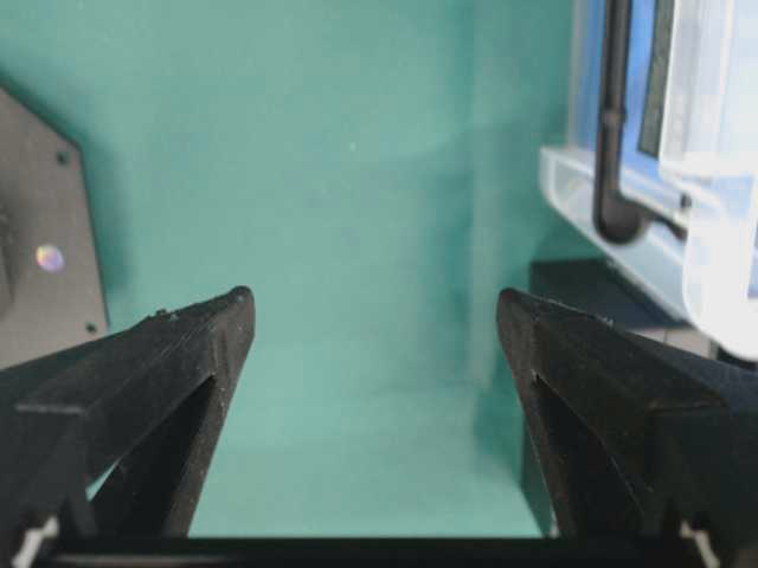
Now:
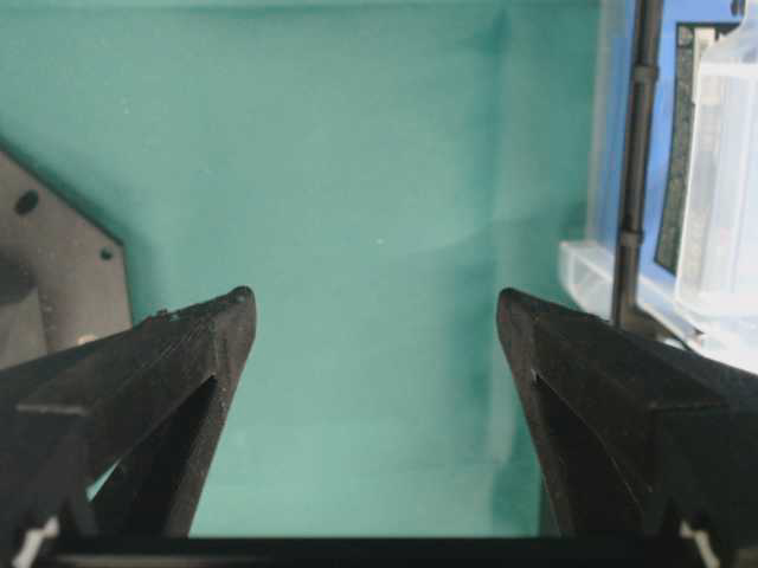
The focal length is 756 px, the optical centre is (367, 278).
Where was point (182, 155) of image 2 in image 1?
[141, 54]
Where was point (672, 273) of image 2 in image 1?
[655, 157]
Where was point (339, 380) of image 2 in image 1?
[312, 298]
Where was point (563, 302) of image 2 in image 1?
[544, 214]
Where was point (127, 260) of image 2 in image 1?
[85, 166]
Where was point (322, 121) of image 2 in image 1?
[289, 17]
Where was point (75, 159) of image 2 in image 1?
[27, 58]
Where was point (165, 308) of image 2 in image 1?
[127, 221]
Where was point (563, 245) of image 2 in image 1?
[543, 150]
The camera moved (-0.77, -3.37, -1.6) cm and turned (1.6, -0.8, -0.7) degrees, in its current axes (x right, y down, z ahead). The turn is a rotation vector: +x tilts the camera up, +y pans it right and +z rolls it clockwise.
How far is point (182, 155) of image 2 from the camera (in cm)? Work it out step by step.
In image 1: (141, 54)
Lens distortion: small
Corrected for the turn = (141, 54) rotated by (-1.6, 0.8, 0.7) degrees = (157, 75)
Shift in y = 75 - 155 = -80 px
Pixels from centre = 75 - 278 = -203 px
Depth = (focal length · move down - pixels from centre · move ahead) / shift = (756 · (-3.37) - (-203) · (-1.6)) / (-80) = (-2547.72 - 324.8) / (-80) = -2872.52 / (-80) = 35.9 cm
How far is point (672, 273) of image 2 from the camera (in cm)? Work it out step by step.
In image 1: (655, 157)
Lens distortion: small
Corrected for the turn = (655, 157) rotated by (-1.6, 0.8, 0.7) degrees = (667, 182)
Shift in y = 182 - 273 = -91 px
Pixels from centre = 182 - 278 = -96 px
Depth = (focal length · move down - pixels from centre · move ahead) / shift = (756 · (-3.37) - (-96) · (-1.6)) / (-91) = (-2547.72 - 153.6) / (-91) = -2701.32 / (-91) = 29.7 cm
